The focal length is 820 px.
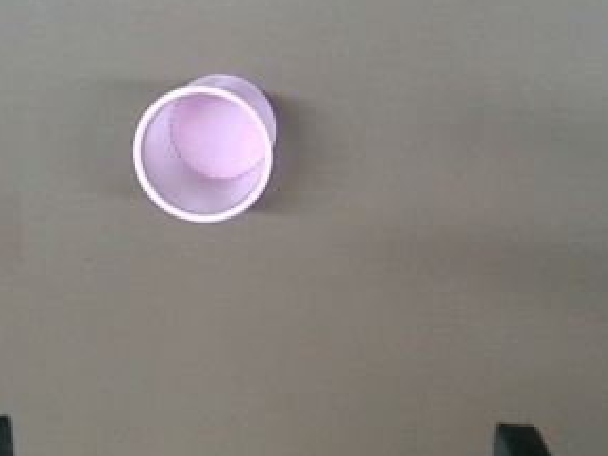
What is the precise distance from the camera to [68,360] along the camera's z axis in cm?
67.3

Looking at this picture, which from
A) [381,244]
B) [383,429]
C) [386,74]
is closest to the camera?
[386,74]

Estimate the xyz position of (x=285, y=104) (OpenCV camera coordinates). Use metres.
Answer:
(-0.014, -0.093, 0.605)

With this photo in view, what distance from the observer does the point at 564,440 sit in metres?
0.676

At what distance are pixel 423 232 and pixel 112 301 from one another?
25.2cm

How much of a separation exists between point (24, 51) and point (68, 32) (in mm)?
37

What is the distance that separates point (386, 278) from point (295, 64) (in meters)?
0.180

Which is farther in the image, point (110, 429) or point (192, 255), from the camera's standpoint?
point (110, 429)

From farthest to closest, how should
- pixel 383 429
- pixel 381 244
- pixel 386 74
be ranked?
pixel 383 429 > pixel 381 244 > pixel 386 74

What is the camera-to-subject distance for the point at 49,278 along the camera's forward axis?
0.653 meters

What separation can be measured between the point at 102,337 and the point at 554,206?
14.59 inches

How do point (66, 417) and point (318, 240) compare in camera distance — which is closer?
point (318, 240)

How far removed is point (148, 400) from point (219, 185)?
202mm

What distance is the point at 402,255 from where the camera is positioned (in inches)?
25.01

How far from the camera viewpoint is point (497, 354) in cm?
65.6

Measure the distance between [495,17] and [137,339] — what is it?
1.225 ft

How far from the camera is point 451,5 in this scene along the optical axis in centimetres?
57.9

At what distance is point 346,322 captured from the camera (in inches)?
25.72

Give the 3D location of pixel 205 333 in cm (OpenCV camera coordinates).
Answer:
(-7.9, 8.3, 66.1)

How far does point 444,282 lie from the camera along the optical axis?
640mm

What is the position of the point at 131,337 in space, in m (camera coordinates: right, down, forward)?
(-0.139, 0.087, 0.664)

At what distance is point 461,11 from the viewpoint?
1.902ft
